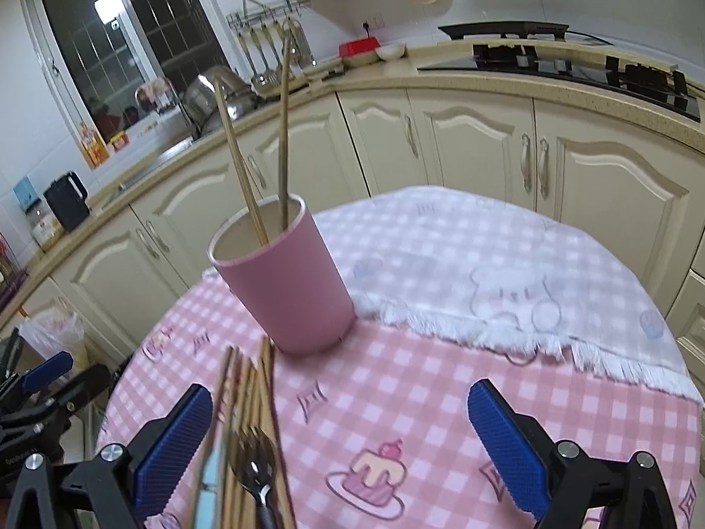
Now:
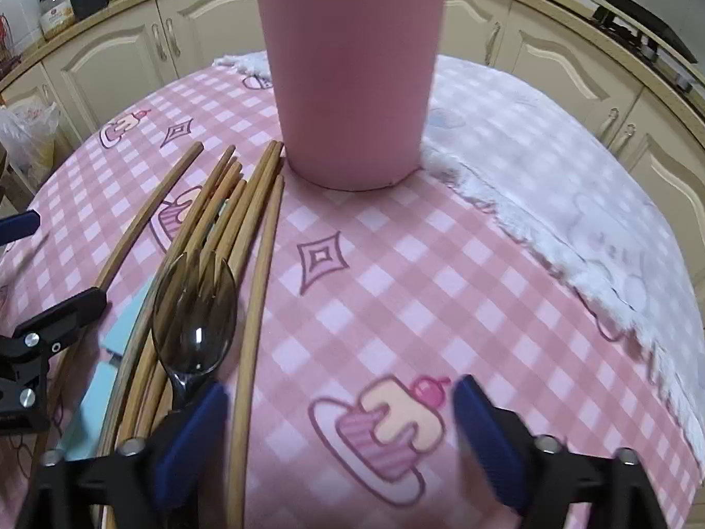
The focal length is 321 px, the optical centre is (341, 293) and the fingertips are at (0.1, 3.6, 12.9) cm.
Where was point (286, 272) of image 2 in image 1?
[295, 414]
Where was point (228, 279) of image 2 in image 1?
[262, 434]
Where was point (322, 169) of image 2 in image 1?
[296, 347]
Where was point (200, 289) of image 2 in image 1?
[250, 439]
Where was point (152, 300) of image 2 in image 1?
[224, 451]
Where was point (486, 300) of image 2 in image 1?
[414, 385]
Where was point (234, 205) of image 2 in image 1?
[253, 385]
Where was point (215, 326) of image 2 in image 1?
[263, 459]
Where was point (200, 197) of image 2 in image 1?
[231, 385]
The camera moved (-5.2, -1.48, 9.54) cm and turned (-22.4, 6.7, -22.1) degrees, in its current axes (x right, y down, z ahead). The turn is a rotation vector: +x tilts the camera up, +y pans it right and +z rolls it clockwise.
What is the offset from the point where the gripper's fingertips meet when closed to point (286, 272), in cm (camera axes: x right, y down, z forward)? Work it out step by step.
Same point in image 1: (295, 414)
Lens distortion: too large to triangulate
Estimated depth ≈ 14.2 cm
Right of the camera = (x − centre x) × depth ÷ focal length = (286 − 341) × 14.2 ÷ 321 = -2.4 cm
Down from the camera = (y − centre y) × depth ÷ focal length = (272 − 293) × 14.2 ÷ 321 = -0.9 cm
Offset = (right, down, depth) − fingertips = (-2.4, -0.9, 14.2) − (0.1, 3.6, 12.9) = (-2.5, -4.5, 1.3) cm
Is that point where the fingertips would close? no
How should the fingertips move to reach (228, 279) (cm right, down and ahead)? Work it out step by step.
Same point in image 1: (262, 434)
Lens distortion: too large to triangulate
Estimated depth ≈ 12.5 cm
Right of the camera ≈ -4.6 cm
Down from the camera ≈ -0.6 cm
Offset = (right, down, depth) − fingertips = (-4.6, -0.6, 12.5) − (0.1, 3.6, 12.9) = (-4.7, -4.2, -0.4) cm
Is that point where the fingertips would close? no
